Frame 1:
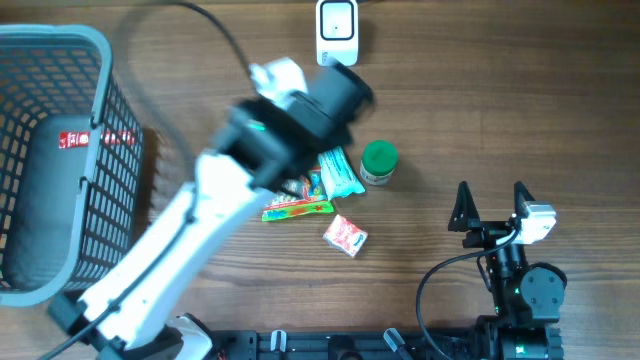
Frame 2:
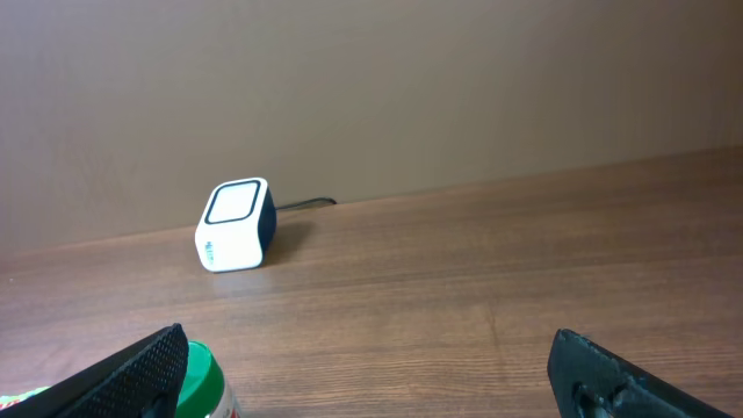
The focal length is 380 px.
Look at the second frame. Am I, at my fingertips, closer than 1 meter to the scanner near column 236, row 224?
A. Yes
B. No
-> A
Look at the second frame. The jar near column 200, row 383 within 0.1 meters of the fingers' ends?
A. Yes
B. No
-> B
